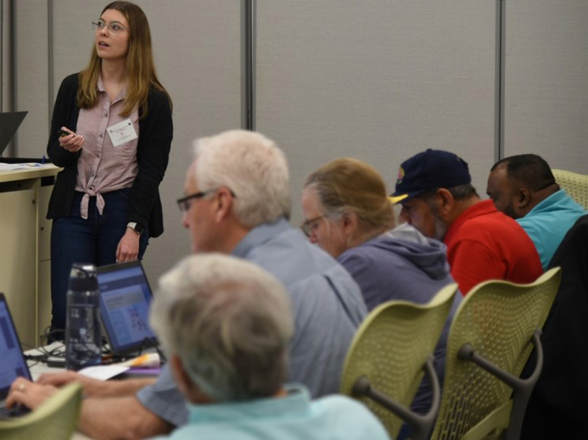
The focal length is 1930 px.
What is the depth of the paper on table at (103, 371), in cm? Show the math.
Edges: (78, 372), (129, 368)
Real size: about 13.2 cm
Size in pixels = sqrt((129 - 78)^2 + (372 - 368)^2) = 51 px
Distance from the camera = focal length * real size / size in pixels = 1930 * 13.2 / 51 = 499.5 cm
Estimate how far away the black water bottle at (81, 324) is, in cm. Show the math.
Edges: (81, 263), (81, 368)
Real size: about 28.7 cm
Size in pixels = 368 - 263 = 105 px
Distance from the camera = focal length * real size / size in pixels = 1930 * 28.7 / 105 = 527.5 cm
